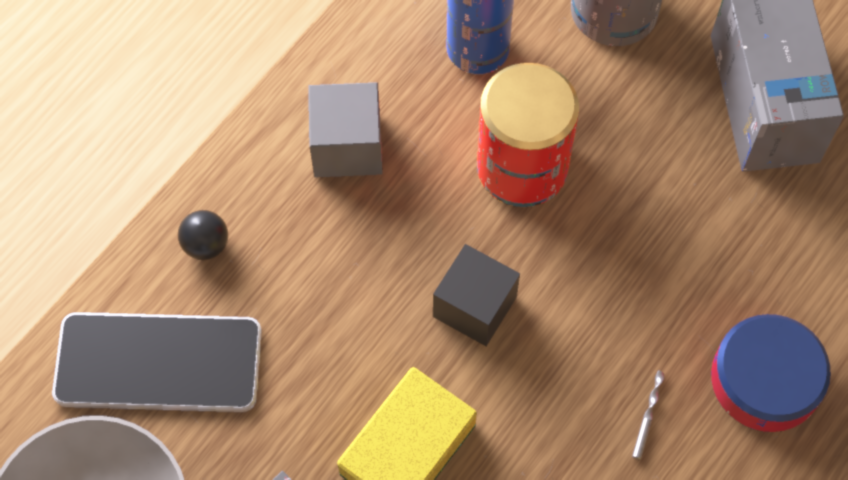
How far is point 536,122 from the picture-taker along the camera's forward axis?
1.158m

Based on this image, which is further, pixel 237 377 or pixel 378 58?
pixel 378 58

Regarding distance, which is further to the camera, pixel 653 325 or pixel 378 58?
pixel 378 58

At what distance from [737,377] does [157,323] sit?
0.444 meters

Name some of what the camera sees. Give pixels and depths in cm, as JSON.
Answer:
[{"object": "sponge", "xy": [409, 433], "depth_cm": 114.3}]

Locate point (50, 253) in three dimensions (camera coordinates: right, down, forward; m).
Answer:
(-0.460, 0.017, 1.912)

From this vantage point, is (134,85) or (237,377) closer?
(237,377)

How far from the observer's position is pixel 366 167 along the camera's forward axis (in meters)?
1.249

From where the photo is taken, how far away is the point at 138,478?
1.154 meters

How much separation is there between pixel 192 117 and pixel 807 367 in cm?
104.4

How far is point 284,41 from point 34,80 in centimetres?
32.7

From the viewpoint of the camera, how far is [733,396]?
3.779 feet

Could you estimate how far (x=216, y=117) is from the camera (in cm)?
198.8

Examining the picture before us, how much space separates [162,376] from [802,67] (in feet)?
1.805

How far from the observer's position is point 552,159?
1179 mm

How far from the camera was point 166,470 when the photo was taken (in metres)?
1.139

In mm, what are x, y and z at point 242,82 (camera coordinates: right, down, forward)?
(-235, -204, 2009)

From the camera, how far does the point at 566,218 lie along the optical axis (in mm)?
1247
